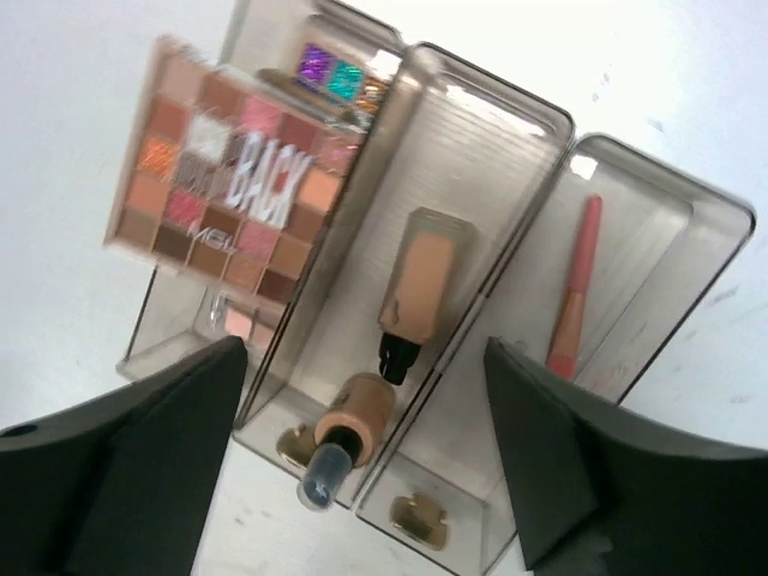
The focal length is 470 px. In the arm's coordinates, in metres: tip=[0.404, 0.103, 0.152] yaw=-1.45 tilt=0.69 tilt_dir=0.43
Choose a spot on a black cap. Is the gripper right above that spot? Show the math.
Black cap: pixel (399, 353)
Going straight down, the gripper lands at: (421, 280)
Gap right in the image ≈ -0.014 m
Gap up in the image ≈ -0.046 m
Image right, in the arm's axes = (cos(yaw), sin(yaw)) = (cos(-1.45), sin(-1.45)) = (0.121, -0.993)
Image up, in the arm's axes = (-sin(yaw), cos(yaw)) = (0.993, 0.121)
Move = gap right × image right + gap up × image up = -0.014 × (0.121, -0.993) + (-0.046) × (0.993, 0.121) = (-0.047, 0.008) m
New position = tip + move = (0.404, 0.103) + (-0.047, 0.008) = (0.357, 0.111) m
Distance to move = √((-0.047)² + 0.008²) = 0.048 m
Lined up (within 0.02 m)? 0.048 ≥ 0.02, so no
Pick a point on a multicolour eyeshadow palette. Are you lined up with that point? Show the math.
Multicolour eyeshadow palette: pixel (233, 179)
Going straight down, the gripper lands at: (421, 280)
Gap right in the image ≈ -0.089 m
Gap up in the image ≈ 0.051 m
Image right, in the arm's axes = (cos(yaw), sin(yaw)) = (cos(-1.45), sin(-1.45)) = (0.121, -0.993)
Image up, in the arm's axes = (-sin(yaw), cos(yaw)) = (0.993, 0.121)
Move = gap right × image right + gap up × image up = -0.089 × (0.121, -0.993) + 0.051 × (0.993, 0.121) = (0.040, 0.095) m
New position = tip + move = (0.404, 0.103) + (0.040, 0.095) = (0.444, 0.198) m
Distance to move = √(0.040² + 0.095²) = 0.103 m
Lined up (within 0.02 m)? 0.103 ≥ 0.02, so no
